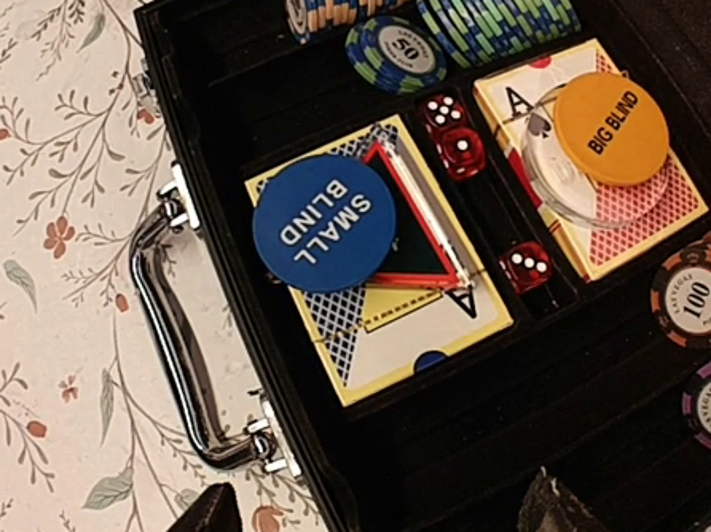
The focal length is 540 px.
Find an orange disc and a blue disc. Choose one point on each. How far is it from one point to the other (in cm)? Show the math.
Orange disc: pixel (612, 126), depth ≈ 18.9 cm
Blue disc: pixel (326, 222), depth ≈ 17.8 cm
Offset across the image ≈ 11.1 cm
Depth offset = 18.9 - 17.8 = 1.1 cm
Distance = sqrt(offset across the image^2 + depth offset^2) = sqrt(11.1^2 + 1.1^2) = 11.2 cm
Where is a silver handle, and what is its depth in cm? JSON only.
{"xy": [222, 453], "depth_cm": 17.6}
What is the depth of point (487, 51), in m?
0.210
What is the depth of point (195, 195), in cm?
18.8
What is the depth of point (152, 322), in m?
0.198
